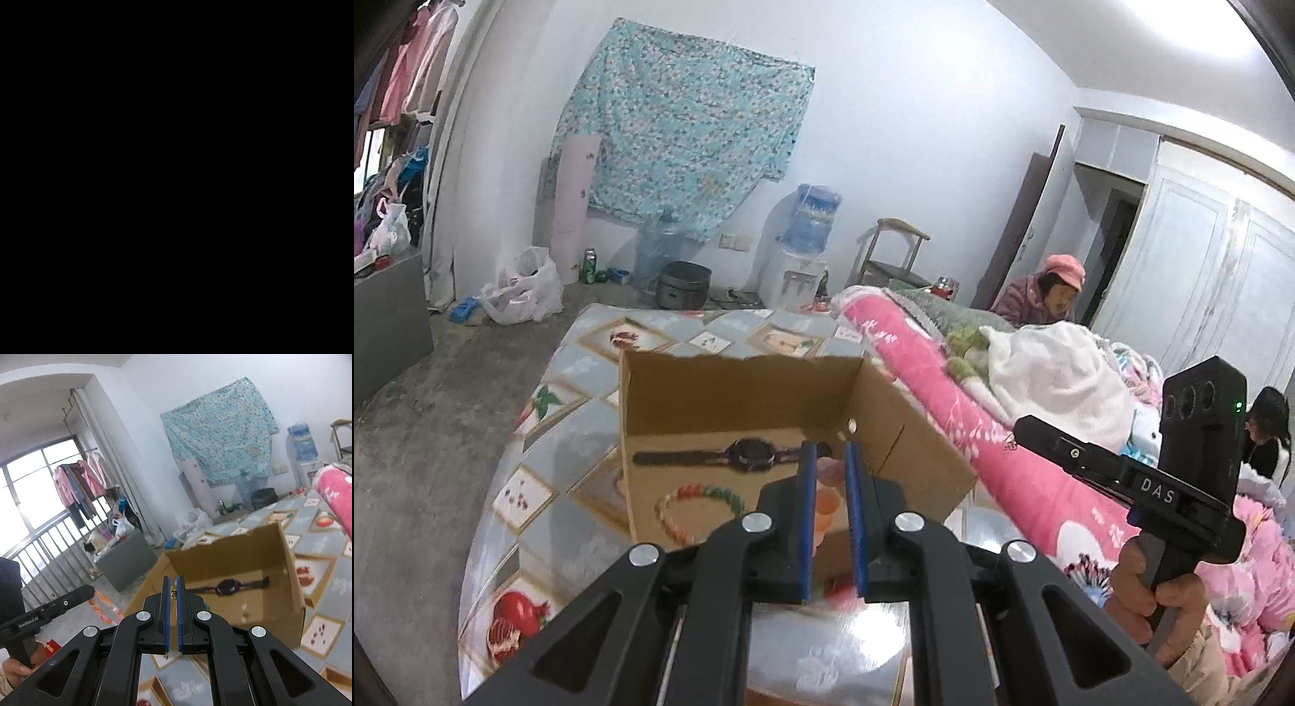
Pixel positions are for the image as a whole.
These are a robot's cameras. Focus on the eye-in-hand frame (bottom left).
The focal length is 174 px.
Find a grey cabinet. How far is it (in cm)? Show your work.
Position in the image: (126, 563)
Edges: (105, 577), (148, 545)
Span in the image = √((148 − 105)² + (577 − 545)²) = 54 px
Physical span ≈ 52.0 cm
Distance = focal length × physical span / span in the image = 174 × 52.0 / 54 = 167.6 cm
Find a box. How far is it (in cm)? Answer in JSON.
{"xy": [228, 557], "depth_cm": 39.0}
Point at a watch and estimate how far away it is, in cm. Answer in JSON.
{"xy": [228, 587], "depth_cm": 36.4}
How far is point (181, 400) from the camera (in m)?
1.572
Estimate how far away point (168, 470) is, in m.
1.966
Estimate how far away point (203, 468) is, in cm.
198.0
